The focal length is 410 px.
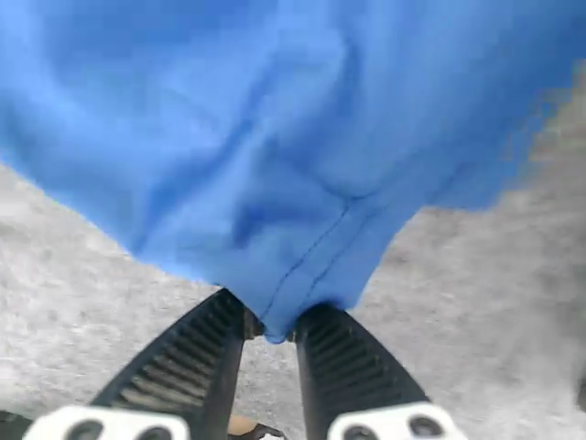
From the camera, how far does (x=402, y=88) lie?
0.119 meters

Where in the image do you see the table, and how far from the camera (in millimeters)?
(476, 303), 175 millimeters

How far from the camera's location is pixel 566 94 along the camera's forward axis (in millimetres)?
125

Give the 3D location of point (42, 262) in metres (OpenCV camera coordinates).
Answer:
(-0.107, 0.017, 0.171)

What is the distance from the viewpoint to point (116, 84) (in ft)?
0.401

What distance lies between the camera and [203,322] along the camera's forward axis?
0.351ft

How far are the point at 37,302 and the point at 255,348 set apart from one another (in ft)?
0.325

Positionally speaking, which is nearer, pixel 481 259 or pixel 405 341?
pixel 481 259

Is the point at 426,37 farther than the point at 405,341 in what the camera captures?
No

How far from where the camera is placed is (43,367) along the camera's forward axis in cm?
20.8

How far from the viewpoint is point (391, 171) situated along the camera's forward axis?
130mm

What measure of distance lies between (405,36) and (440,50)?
11 millimetres

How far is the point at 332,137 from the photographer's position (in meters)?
0.125

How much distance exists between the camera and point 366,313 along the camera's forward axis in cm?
18.0

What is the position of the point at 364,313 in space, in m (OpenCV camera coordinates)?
(0.027, 0.041, 0.180)

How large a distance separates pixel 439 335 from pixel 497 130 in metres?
0.099

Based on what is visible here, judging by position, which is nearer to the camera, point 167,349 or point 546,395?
point 167,349

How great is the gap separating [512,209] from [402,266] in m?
0.045

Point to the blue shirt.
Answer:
[276, 137]
